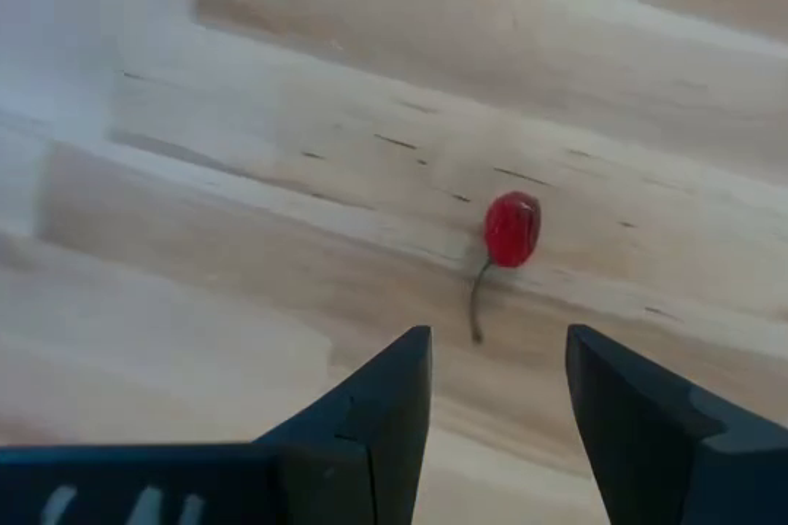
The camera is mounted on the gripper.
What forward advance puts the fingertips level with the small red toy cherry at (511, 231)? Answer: approx. 2.0 inches
